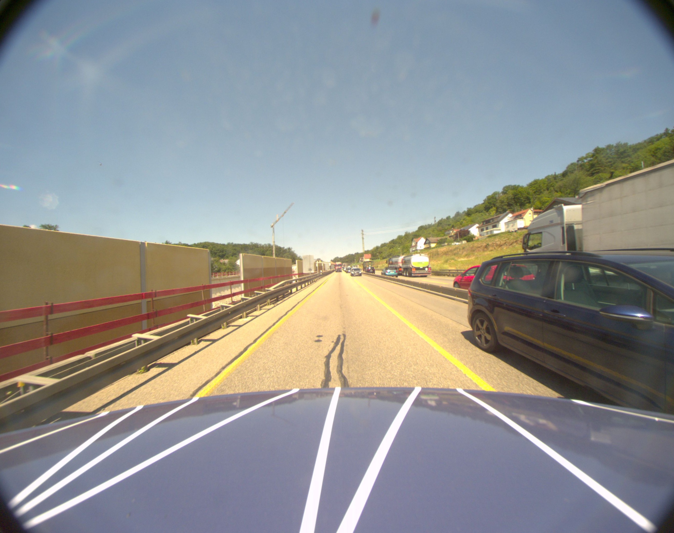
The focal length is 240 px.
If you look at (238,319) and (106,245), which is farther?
(106,245)

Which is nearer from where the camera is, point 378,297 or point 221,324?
point 221,324

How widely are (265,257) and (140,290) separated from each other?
52.5ft

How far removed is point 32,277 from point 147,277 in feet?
12.2

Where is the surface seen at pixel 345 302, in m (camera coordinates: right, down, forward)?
(0.32, 1.55, 11.10)

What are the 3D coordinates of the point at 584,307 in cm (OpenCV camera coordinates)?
(376, 58, 361)

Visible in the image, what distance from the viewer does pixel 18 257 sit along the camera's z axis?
600cm

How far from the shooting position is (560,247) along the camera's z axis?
9.45 m

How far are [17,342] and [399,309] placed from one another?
35.3 ft

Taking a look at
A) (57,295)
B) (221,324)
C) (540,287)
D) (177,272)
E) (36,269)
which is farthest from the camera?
(177,272)

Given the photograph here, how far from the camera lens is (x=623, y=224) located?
730 cm

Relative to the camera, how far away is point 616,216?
7478mm

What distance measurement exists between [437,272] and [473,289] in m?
28.1

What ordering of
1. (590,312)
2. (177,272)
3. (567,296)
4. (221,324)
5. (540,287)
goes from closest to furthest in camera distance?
(590,312) < (540,287) < (567,296) < (221,324) < (177,272)

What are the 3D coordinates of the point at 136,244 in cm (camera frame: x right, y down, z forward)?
(-809, -99, 947)

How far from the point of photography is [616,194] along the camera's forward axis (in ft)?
24.5

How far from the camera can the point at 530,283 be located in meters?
3.10

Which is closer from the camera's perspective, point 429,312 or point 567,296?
point 567,296

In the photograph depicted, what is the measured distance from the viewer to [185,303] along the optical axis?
12243mm

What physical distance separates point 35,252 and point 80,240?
46.1 inches

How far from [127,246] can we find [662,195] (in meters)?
17.1

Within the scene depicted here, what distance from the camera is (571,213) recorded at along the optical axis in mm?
9083

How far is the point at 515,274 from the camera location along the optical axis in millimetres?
3461
